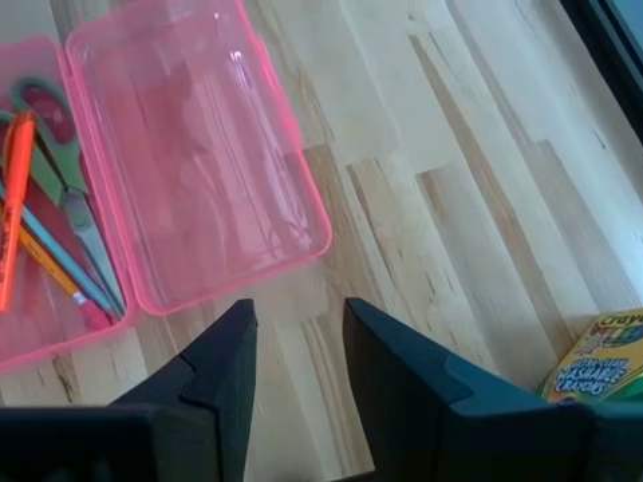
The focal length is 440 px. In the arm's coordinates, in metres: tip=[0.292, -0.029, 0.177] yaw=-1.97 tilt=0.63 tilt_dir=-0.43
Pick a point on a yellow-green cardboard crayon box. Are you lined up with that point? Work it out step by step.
Yellow-green cardboard crayon box: at (618, 351)
Spot straight below the gripper: (272, 344)
Offset right in the picture ≈ 0.203 m
Offset up in the picture ≈ -0.007 m
Picture right, in the arm's axes = (cos(yaw), sin(yaw)) = (cos(-1.97), sin(-1.97)) = (-0.389, -0.921)
Picture up, in the arm's axes = (-sin(yaw), cos(yaw)) = (0.921, -0.389)
Move = offset right × picture right + offset up × picture up = 0.203 × (-0.389, -0.921) + (-0.007) × (0.921, -0.389) = (-0.085, -0.184) m
Target = tip + move = (0.292, -0.029) + (-0.085, -0.184) = (0.207, -0.213) m
Length of the move = √((-0.085)² + (-0.184)²) = 0.203 m
Lined up (within 0.02 m)? 0.203 ≥ 0.02, so no
